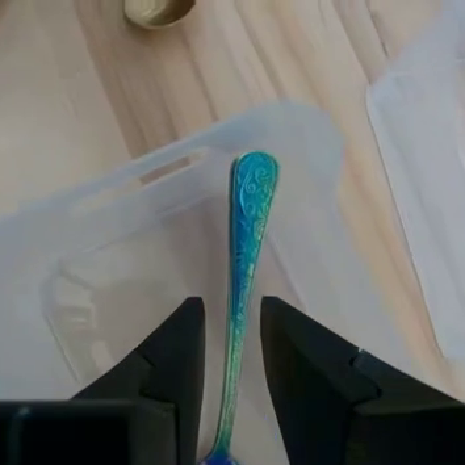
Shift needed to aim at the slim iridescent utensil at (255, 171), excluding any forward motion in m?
Right by 0.013m, up by 0.020m.
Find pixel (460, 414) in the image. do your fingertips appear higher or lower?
Higher.
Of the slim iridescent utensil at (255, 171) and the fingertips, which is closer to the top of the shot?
The slim iridescent utensil at (255, 171).
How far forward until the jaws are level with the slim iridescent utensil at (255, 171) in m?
0.083m.
